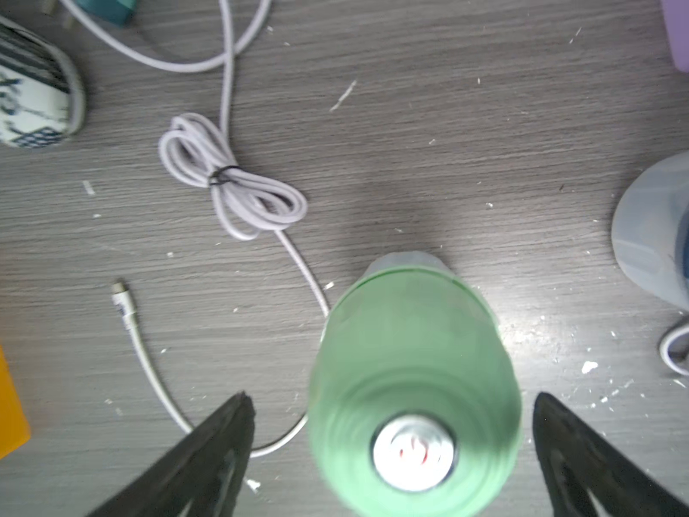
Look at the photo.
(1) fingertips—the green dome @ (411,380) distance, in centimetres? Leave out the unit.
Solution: 1.8
